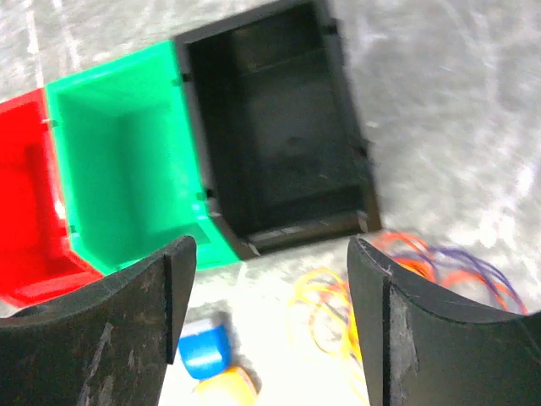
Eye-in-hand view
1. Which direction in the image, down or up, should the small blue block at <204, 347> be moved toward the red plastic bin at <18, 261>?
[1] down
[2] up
[2]
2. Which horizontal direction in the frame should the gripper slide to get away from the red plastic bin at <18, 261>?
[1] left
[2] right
[2]
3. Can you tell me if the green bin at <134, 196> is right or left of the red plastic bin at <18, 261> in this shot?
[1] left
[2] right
[2]
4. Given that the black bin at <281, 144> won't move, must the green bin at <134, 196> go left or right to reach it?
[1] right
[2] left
[1]
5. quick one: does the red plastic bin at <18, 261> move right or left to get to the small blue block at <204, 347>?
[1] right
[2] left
[1]
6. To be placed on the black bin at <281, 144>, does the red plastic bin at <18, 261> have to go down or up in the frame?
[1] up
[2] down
[1]
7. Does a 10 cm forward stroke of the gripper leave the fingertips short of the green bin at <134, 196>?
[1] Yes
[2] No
[1]
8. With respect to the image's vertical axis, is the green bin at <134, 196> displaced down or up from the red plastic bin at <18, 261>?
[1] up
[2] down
[1]
